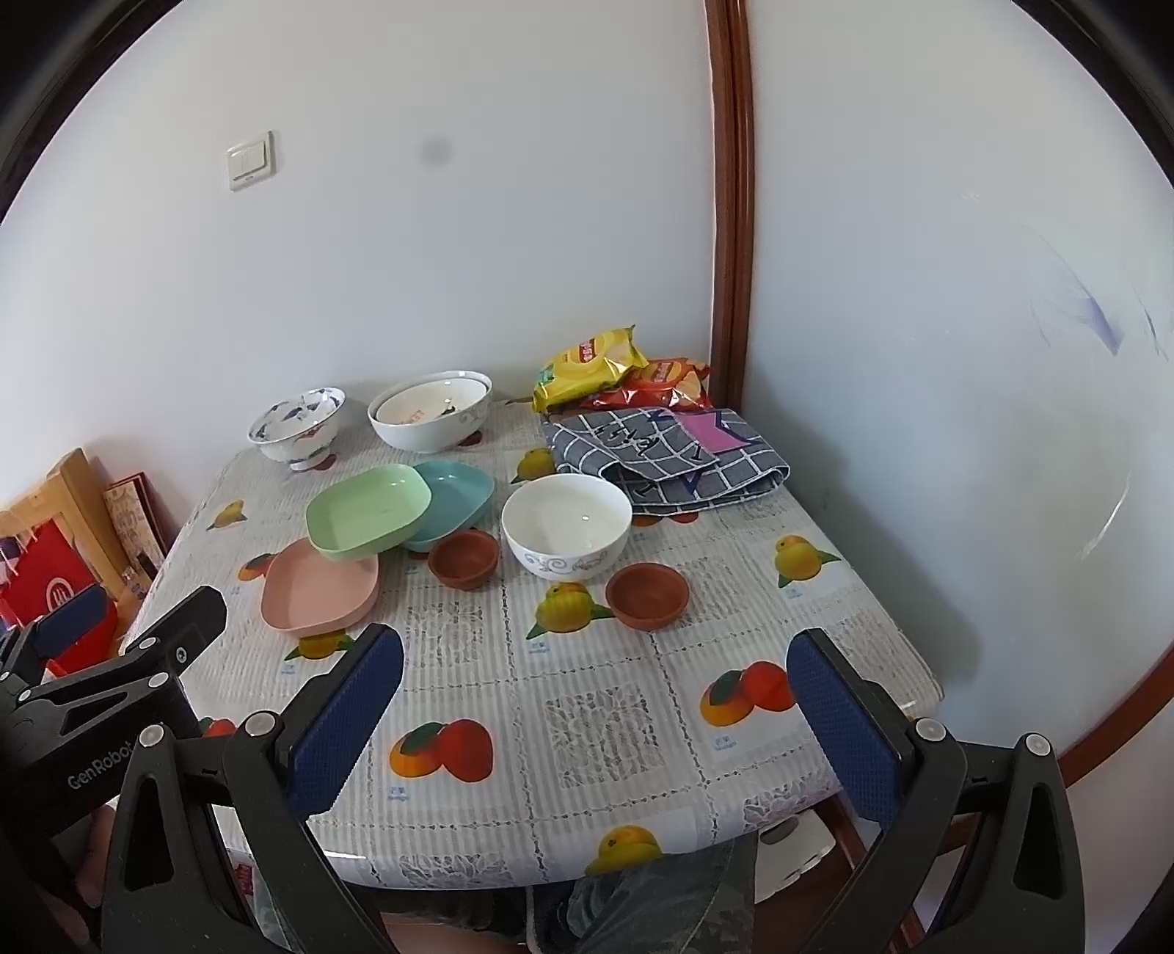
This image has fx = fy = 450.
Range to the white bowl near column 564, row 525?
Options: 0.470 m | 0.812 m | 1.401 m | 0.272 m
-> 0.470 m
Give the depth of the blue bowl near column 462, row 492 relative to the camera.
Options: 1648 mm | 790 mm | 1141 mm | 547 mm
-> 547 mm
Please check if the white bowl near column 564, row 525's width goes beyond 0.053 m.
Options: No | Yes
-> Yes
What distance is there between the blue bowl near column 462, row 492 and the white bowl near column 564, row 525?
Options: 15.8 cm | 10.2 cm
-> 15.8 cm
